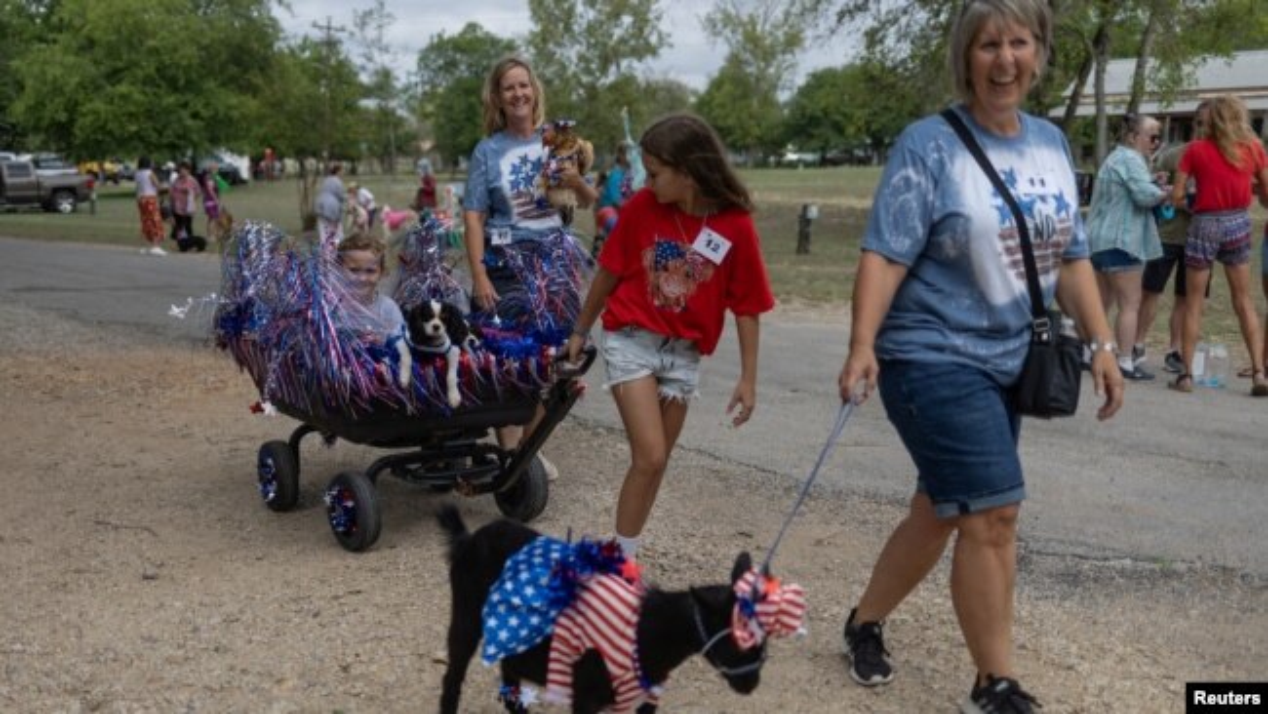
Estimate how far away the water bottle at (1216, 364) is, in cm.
878.9
